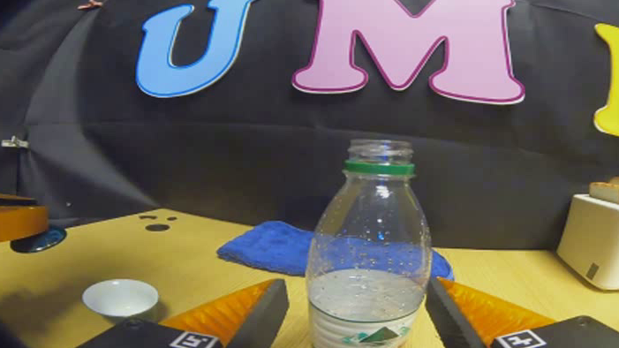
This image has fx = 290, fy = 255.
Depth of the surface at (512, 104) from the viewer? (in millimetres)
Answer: That's 447mm.
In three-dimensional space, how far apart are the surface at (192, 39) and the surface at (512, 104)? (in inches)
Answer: Roughly 28.7in.
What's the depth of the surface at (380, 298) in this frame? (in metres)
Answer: It's about 0.127m away.
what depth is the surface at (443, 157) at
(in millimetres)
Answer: Around 503mm.
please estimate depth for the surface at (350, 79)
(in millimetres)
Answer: 519mm.
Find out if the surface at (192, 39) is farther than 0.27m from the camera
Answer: Yes
